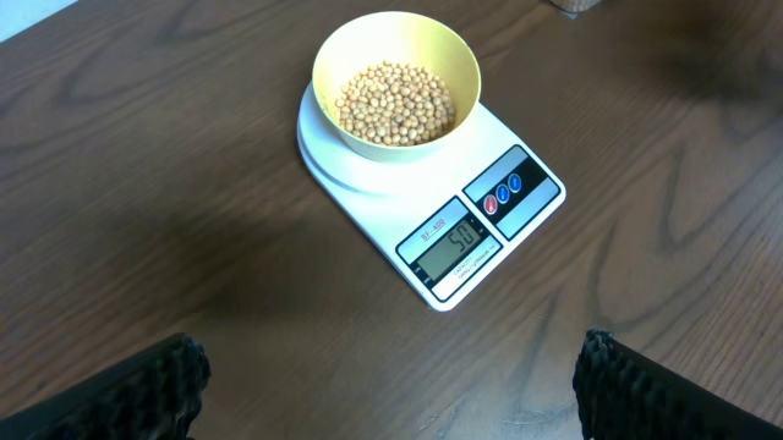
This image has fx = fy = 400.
- the display located at x=460, y=240 L/R of the fingertips: right
- sideways and up-down TCP shift to the pale yellow bowl located at x=400, y=37 (cm): right by 0.5, up by 6.5
- TCP to the pale yellow bowl located at x=400, y=37 along tool axis (cm): 27.4
- gripper advance needed to reach the scale located at x=447, y=209 (cm): 21.2
- depth reading for the display located at x=460, y=240 (cm): 30.6
- lateral correction for the scale located at x=447, y=209: right
